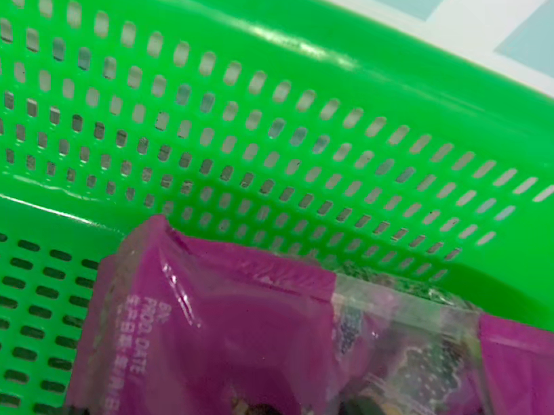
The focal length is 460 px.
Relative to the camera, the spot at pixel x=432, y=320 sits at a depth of 0.13 m.
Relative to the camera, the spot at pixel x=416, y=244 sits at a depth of 0.18 m.
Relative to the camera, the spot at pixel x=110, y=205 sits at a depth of 0.17 m.
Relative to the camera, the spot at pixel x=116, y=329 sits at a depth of 0.09 m.
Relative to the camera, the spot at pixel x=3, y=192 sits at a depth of 0.16 m.
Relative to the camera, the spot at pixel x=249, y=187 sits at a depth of 0.16 m.
